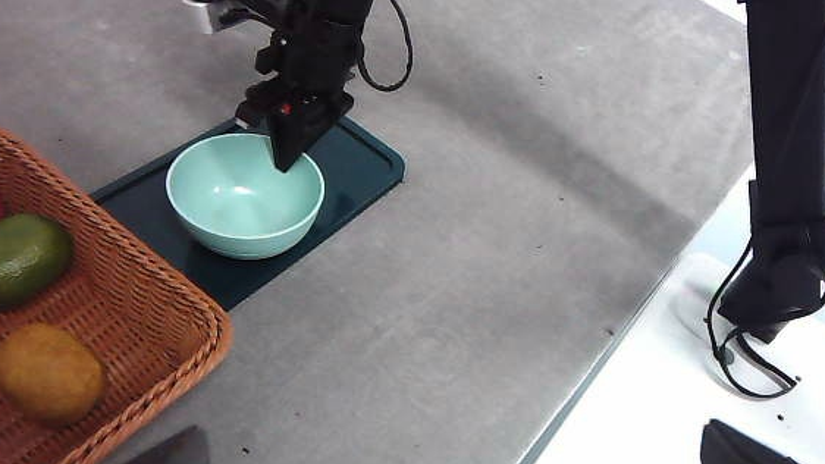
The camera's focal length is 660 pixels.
1. How wide should I open the fingers to get around the yellow-brown fruit? Roughly is fine. Tell me briefly.
Roughly 7 cm.
2. Out of the basket and the tray, which one is the farther away? Tell me briefly.
It's the tray.
3. Depth reading at the yellow-brown fruit? Roughly is fine. Tell me briefly.
42 cm or so.
4. Let me check the distance from the yellow-brown fruit at (41, 373) to the basket at (154, 345). Roughly is fine. Tell me briefly.
Roughly 8 cm in a straight line.
